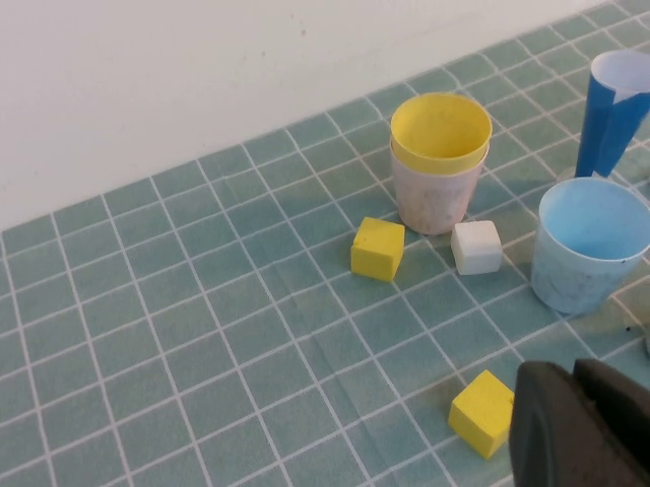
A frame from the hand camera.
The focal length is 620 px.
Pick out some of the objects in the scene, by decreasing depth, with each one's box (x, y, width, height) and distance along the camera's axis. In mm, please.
- yellow cup: [391, 93, 102, 83]; 522 mm
- pale pink cup: [391, 147, 99, 88]; 509 mm
- white cube: [451, 221, 52, 54]; 498 mm
- yellow cube: [351, 217, 54, 64]; 497 mm
- light blue cup: [531, 178, 119, 137]; 481 mm
- blue cup: [575, 50, 75, 128]; 469 mm
- yellow cube: [449, 370, 65, 89]; 403 mm

